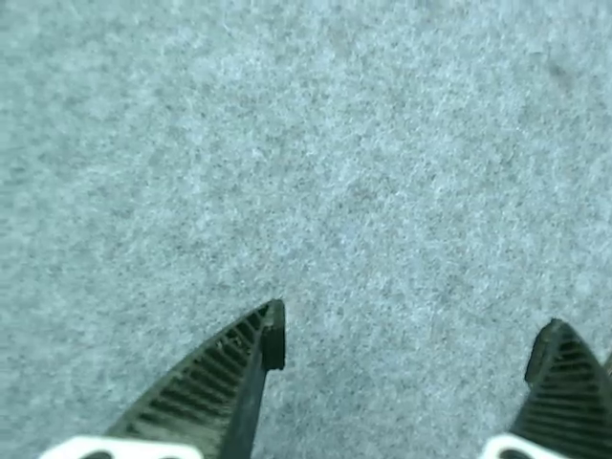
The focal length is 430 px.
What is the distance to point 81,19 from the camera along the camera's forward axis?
147 millimetres

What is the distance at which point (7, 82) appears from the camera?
13.8 cm

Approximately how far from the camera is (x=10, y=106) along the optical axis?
137mm

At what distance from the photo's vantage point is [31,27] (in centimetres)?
14.3

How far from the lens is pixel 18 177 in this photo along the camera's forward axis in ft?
0.444

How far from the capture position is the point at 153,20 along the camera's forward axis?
153 mm
